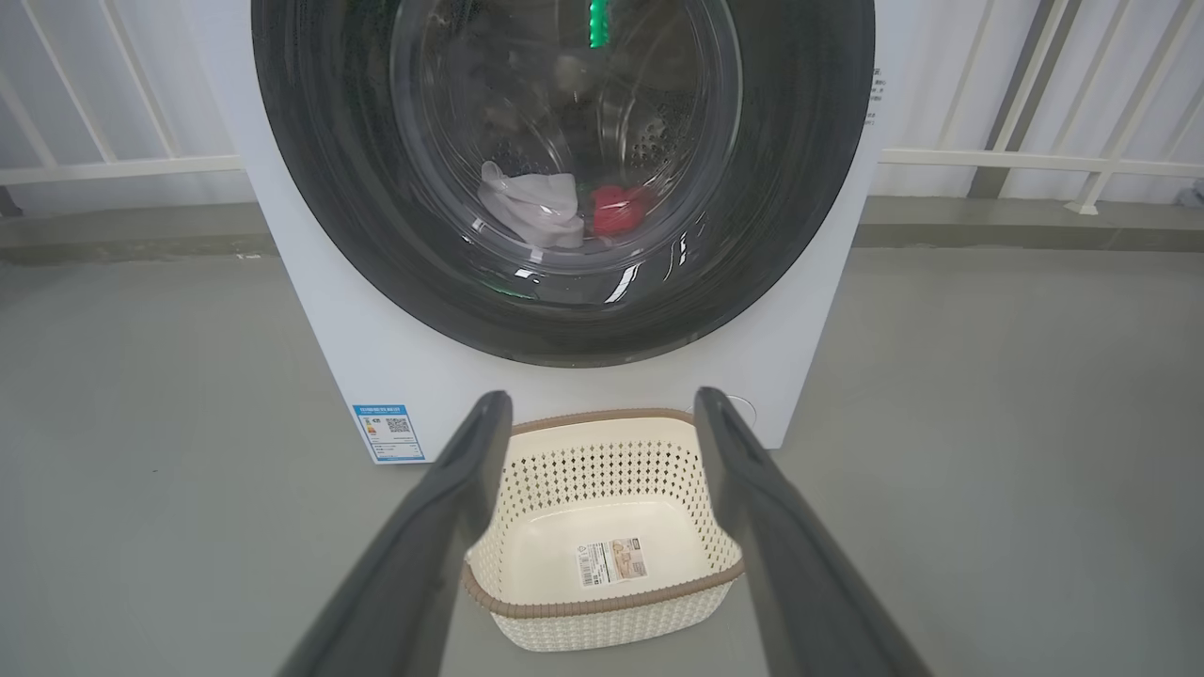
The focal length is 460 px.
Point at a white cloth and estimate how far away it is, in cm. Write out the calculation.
Position in the image: (529, 200)
Edges: (478, 198), (577, 214)
Size in pixels = √((577 - 478)² + (214 - 198)²) = 100 px
Physical size ≈ 11.3 cm
Depth = focal length · physical size / size in pixels = 460 · 11.3 / 100 = 52.0 cm
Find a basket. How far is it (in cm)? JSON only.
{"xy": [604, 565], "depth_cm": 56.5}
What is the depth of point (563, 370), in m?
0.57
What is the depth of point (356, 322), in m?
0.52
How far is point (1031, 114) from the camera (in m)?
1.25
